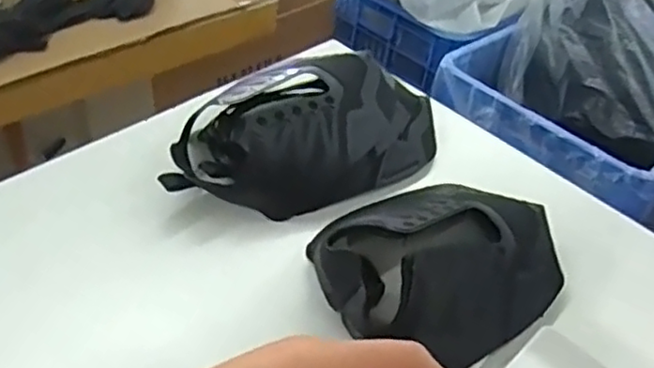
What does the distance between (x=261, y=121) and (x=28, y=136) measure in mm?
381

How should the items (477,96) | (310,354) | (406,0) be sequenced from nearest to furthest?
(310,354) → (477,96) → (406,0)

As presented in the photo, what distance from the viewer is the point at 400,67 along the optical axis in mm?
1327

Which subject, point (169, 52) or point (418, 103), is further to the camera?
point (169, 52)

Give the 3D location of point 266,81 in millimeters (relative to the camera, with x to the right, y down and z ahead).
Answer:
(-57, -95, 600)

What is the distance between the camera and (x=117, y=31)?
2.407ft

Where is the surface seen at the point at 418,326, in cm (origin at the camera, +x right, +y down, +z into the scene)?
(6.3, 9.8, 45.1)

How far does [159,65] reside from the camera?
30.32 inches

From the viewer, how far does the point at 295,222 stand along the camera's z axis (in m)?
0.562

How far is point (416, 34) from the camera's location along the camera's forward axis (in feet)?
4.139

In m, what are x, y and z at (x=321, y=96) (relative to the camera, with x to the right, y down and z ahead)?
(-0.005, -0.080, 0.592)

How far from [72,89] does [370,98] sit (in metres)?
0.341

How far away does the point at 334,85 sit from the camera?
0.606 metres

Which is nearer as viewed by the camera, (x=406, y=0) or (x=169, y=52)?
(x=169, y=52)

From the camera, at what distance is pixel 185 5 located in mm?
800

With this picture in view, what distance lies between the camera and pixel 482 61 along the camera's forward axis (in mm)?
1234

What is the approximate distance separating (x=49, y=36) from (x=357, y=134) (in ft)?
1.233

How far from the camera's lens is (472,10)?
4.144 ft

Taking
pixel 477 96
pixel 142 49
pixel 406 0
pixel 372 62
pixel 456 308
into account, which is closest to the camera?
pixel 456 308

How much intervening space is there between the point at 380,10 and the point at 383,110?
2.415 feet

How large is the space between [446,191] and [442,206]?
39mm

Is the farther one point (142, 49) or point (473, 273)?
point (142, 49)

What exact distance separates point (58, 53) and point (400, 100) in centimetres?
37.0
